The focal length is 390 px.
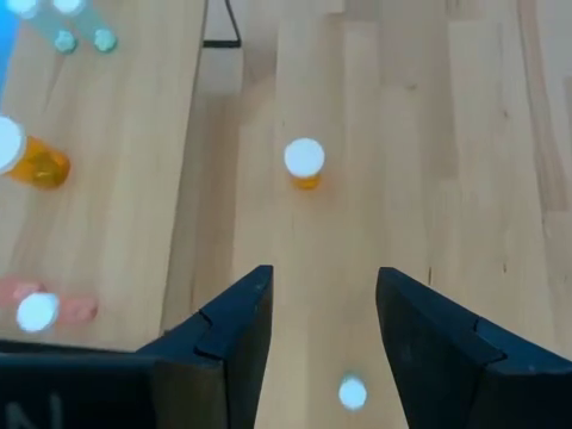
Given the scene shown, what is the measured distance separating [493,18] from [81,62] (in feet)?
1.705

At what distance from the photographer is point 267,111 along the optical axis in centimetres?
52.0

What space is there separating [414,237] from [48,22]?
0.443m

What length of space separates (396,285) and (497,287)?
0.424 m

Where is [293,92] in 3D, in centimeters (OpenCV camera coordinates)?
(1.0, -16.5, 52.3)

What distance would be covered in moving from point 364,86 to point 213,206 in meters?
0.255

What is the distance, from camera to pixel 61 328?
13.06 inches

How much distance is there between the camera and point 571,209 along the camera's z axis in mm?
456

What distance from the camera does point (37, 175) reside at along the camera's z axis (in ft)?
1.114

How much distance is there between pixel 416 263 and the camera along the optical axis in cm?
45.9

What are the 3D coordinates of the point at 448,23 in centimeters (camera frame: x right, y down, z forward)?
(22.3, -26.2, 52.4)

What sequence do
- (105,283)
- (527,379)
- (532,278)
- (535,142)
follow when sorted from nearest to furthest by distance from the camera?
(527,379), (105,283), (532,278), (535,142)

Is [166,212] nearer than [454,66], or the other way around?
[166,212]

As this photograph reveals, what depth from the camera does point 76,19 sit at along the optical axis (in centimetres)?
34.8

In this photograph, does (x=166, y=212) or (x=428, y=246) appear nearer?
(x=166, y=212)

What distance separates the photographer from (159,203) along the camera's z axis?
35.1 cm

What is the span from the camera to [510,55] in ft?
1.661
